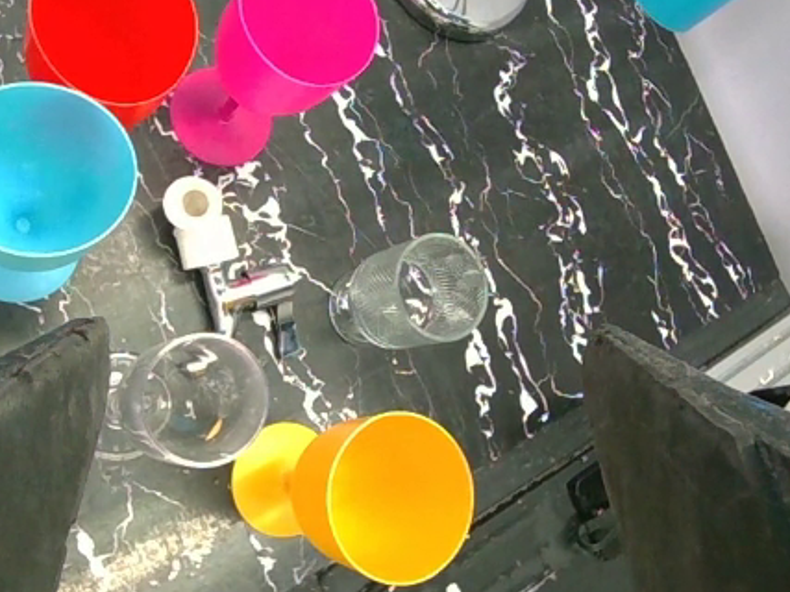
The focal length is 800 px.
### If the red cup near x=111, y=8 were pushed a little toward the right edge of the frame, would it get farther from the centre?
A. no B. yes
A

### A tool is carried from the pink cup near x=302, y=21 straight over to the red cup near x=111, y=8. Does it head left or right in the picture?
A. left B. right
A

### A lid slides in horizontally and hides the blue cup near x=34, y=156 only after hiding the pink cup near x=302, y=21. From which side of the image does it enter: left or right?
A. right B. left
A

